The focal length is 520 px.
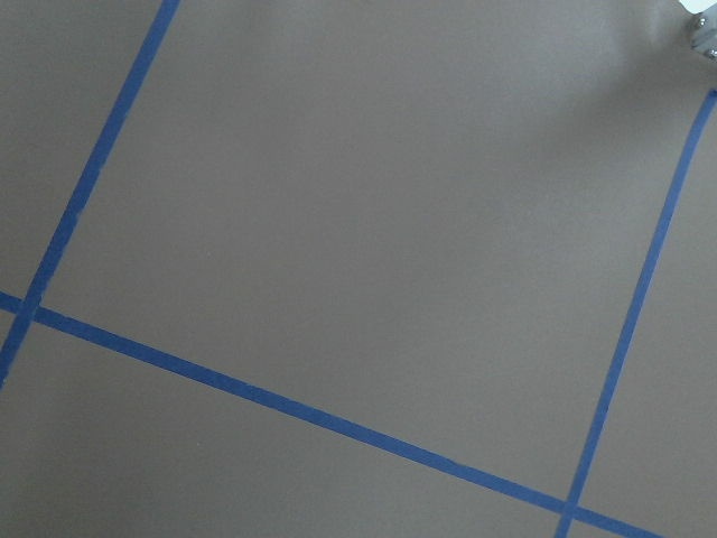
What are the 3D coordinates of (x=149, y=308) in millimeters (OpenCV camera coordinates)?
(-136, 24, 339)

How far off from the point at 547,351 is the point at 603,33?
0.25 metres

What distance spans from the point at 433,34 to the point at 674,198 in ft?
0.76

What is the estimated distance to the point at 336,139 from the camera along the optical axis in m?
0.37

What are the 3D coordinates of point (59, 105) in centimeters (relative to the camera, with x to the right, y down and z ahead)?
(-19.2, -10.7, 33.4)

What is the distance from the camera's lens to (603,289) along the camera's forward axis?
39.9cm

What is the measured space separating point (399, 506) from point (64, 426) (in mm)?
227

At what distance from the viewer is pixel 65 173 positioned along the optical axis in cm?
33.3

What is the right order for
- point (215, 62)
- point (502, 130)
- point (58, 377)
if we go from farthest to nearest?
point (502, 130), point (215, 62), point (58, 377)

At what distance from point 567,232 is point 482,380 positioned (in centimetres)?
12.9

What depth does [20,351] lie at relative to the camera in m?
0.32

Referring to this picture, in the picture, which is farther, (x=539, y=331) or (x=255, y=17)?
(x=539, y=331)

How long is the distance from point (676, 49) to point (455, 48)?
18.6 cm

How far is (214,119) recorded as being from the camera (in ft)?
1.15

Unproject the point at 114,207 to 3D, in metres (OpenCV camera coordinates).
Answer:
(-0.158, -0.042, 0.338)

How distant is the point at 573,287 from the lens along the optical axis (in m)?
0.39

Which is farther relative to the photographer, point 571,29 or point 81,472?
point 571,29

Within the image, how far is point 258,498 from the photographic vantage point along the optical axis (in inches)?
13.67

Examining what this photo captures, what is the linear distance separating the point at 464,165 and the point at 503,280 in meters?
0.09

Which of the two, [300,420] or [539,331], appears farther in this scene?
[539,331]

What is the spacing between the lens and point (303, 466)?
353 mm

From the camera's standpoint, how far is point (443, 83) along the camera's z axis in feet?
1.25

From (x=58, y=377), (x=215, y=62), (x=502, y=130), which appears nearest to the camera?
(x=58, y=377)
